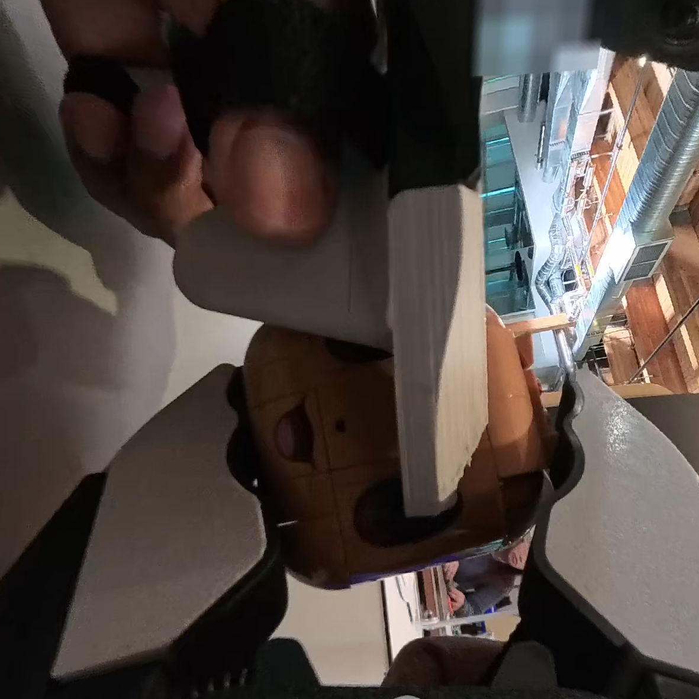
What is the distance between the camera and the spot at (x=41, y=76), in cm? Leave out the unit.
16.4
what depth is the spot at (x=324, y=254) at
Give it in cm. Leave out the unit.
9.1
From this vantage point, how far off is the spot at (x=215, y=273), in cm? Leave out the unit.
9.6
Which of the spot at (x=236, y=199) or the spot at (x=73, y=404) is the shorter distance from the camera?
spot at (x=236, y=199)
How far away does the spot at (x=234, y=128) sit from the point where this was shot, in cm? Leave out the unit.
8.6
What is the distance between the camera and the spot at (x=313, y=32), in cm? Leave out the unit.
8.5
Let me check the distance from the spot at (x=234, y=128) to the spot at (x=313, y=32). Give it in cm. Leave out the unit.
2.0
